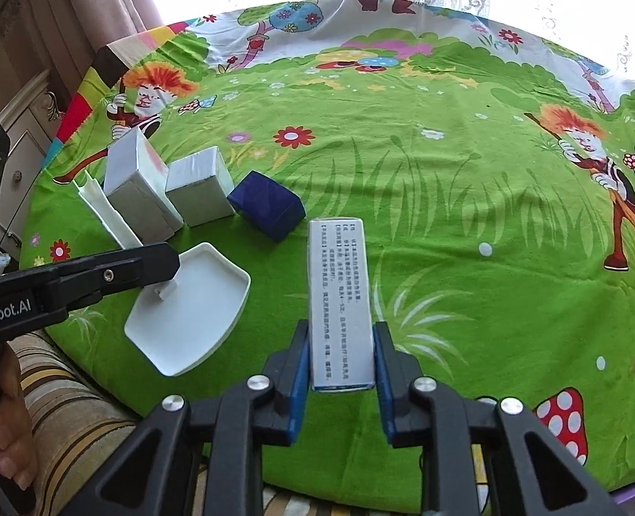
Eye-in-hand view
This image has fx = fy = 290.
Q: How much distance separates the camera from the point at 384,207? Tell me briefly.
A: Approximately 194 mm.
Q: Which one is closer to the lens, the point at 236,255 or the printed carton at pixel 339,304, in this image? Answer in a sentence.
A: The nearer one is the printed carton at pixel 339,304.
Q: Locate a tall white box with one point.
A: 135,186
